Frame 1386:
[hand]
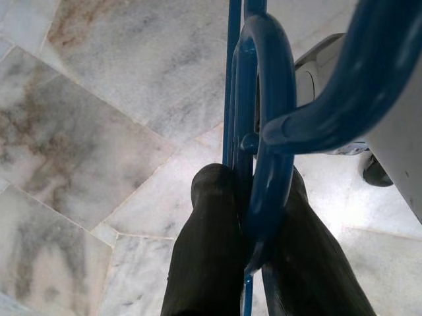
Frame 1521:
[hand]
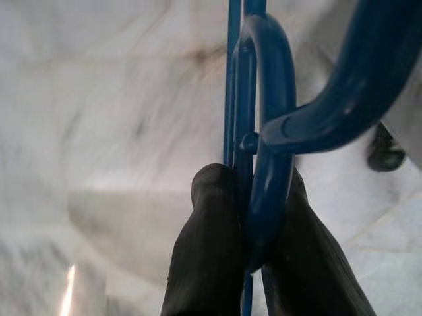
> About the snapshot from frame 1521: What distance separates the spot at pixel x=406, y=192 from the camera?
Around 22.4 in.
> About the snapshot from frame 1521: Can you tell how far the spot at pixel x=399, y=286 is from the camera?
Around 25.1 in.
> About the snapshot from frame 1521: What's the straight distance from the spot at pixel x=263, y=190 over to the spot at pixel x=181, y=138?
Around 22.3 in.
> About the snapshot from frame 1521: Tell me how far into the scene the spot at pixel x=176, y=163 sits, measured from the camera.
Around 24.9 in.
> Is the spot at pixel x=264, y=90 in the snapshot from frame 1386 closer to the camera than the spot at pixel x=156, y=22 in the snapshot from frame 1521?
Yep.
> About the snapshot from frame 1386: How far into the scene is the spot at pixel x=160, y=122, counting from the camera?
Around 23.9 in.
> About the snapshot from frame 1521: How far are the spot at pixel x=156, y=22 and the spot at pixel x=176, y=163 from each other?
Around 12.5 in.
